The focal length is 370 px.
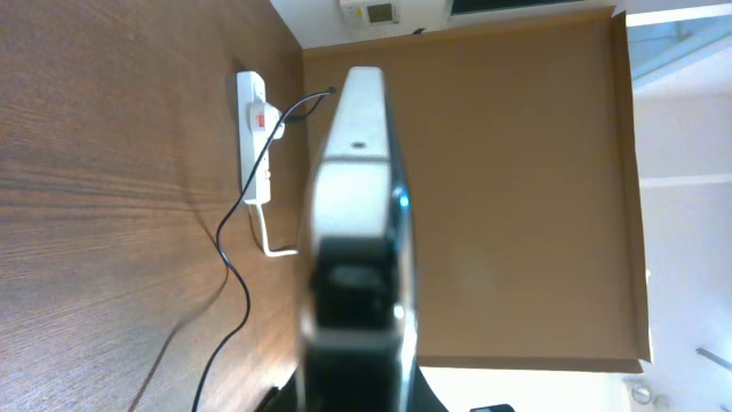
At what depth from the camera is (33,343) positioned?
0.25 metres

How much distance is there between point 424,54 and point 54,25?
78.0 centimetres

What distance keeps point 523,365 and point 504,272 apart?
0.23m

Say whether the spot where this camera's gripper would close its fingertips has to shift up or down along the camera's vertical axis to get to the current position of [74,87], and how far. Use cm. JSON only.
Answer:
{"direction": "up", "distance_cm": 12.7}

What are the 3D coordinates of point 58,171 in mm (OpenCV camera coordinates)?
(-227, -26, 271)

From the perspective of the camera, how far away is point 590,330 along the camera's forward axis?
2.838ft

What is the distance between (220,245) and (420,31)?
70.8 centimetres

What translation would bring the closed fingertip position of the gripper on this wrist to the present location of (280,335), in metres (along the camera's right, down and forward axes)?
(-0.158, 0.205, 0.591)

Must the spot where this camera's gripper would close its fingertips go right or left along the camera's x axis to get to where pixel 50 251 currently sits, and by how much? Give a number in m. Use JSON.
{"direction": "left", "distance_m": 0.224}

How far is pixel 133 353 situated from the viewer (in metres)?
0.33

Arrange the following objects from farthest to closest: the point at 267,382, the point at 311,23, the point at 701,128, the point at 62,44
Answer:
1. the point at 701,128
2. the point at 311,23
3. the point at 267,382
4. the point at 62,44

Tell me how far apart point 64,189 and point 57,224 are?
0.03 m

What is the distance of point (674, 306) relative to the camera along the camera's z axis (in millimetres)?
1933

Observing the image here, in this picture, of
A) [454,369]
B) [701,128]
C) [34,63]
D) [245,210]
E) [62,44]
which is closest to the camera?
[34,63]

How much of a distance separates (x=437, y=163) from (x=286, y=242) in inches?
16.22

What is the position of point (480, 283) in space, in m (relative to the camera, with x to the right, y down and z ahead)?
(0.277, 0.185, 0.900)

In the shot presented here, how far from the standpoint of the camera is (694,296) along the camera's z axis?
192.5 cm

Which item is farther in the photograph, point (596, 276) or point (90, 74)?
point (596, 276)

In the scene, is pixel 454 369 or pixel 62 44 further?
pixel 454 369

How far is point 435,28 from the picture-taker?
34.99 inches

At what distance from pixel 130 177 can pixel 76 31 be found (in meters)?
0.12

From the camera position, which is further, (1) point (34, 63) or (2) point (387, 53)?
(2) point (387, 53)

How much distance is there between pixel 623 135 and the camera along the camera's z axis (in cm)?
84.5

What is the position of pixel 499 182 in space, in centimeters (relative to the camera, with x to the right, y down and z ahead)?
(31.7, -5.8, 89.0)

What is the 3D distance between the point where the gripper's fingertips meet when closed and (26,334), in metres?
0.27

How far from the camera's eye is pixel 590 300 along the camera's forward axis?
0.86m

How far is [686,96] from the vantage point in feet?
5.95
